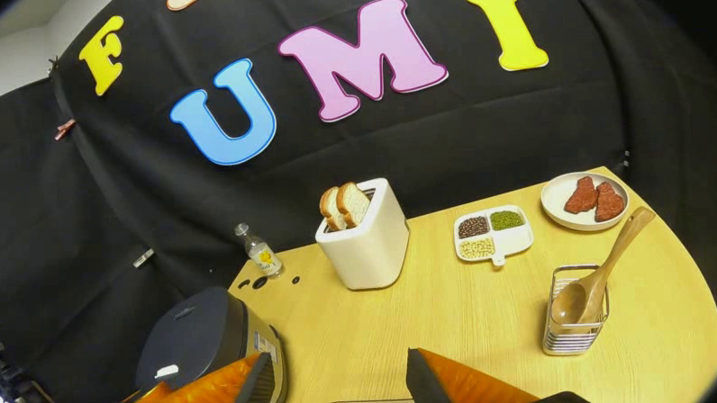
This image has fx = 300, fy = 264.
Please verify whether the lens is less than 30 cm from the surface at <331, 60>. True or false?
False.
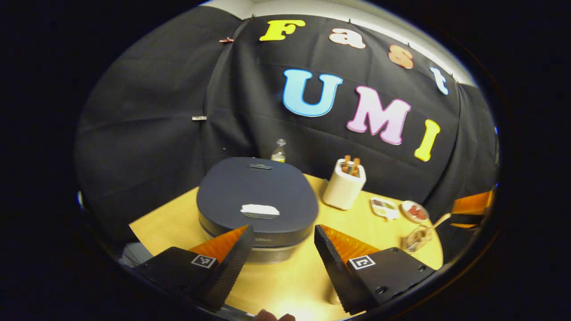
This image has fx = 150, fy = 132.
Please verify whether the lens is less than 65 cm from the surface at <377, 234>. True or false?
True.
